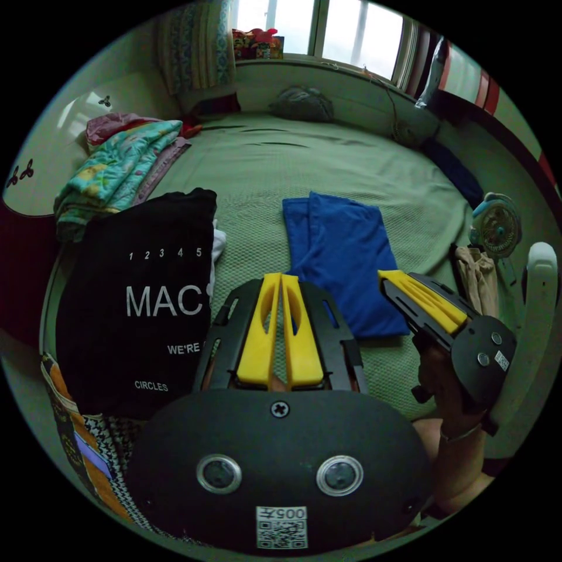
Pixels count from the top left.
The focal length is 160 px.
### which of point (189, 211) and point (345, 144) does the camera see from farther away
Point (345, 144)

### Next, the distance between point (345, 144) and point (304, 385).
~0.98 m

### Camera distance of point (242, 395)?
~0.05 m

